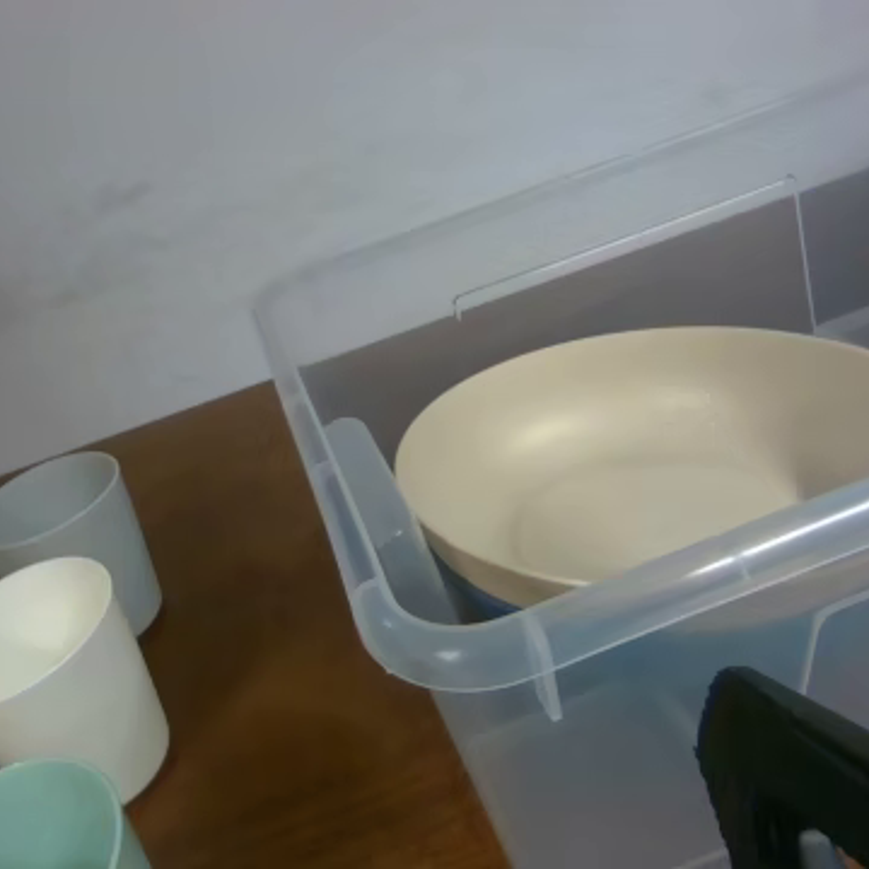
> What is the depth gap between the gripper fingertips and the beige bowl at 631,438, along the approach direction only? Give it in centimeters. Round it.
Roughly 26 centimeters
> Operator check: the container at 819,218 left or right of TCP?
Right
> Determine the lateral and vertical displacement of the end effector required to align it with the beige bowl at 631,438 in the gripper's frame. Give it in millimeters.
140 millimeters to the right; 93 millimeters down
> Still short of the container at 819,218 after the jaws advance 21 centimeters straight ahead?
Yes
